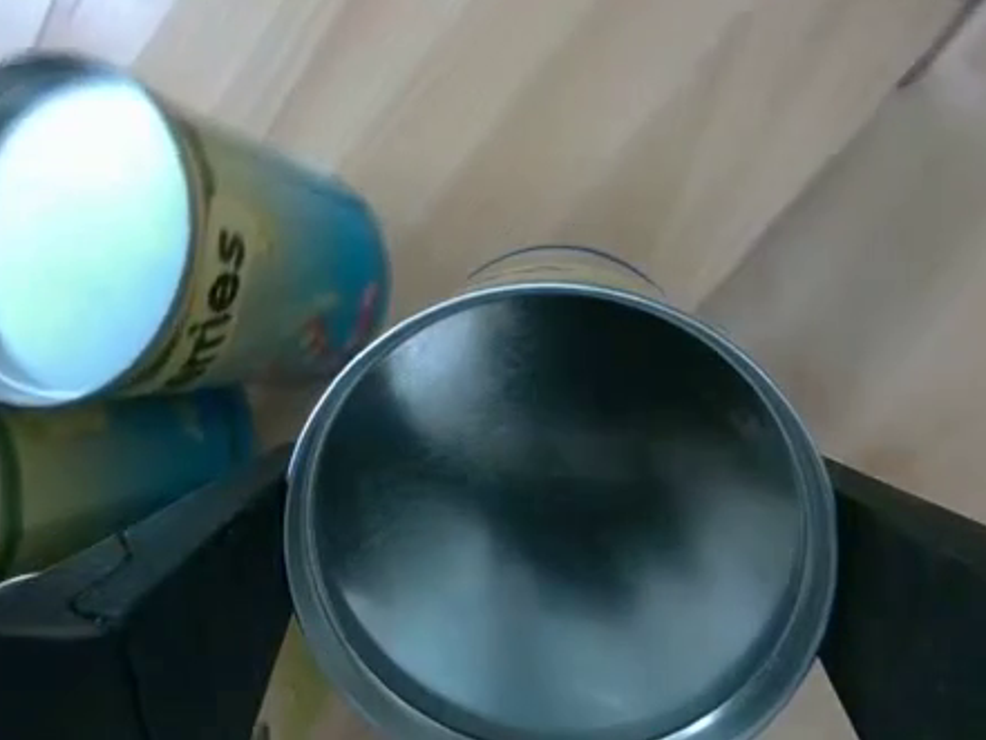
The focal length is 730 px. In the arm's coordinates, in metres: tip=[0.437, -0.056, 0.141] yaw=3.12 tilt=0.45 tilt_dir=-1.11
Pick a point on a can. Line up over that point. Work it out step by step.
Can: pixel (557, 508)
Where the gripper would land: (540, 475)
Gap right in the image ≈ 0.004 m
Gap up in the image ≈ -0.002 m
Image right, in the arm's axes = (cos(yaw), sin(yaw)) = (cos(3.12), sin(3.12)) = (-1.000, 0.022)
Image up, in the arm's axes = (-sin(yaw), cos(yaw)) = (-0.022, -1.000)
Move = gap right × image right + gap up × image up = 0.004 × (-1.000, 0.022) + (-0.002) × (-0.022, -1.000) = (-0.004, 0.002) m
Goal = tip + move = (0.437, -0.056) + (-0.004, 0.002) = (0.433, -0.054) m
Distance to move = √((-0.004)² + 0.002²) = 0.004 m
Lined up to begin with (within 0.02 m)? 0.004 < 0.02, so yes
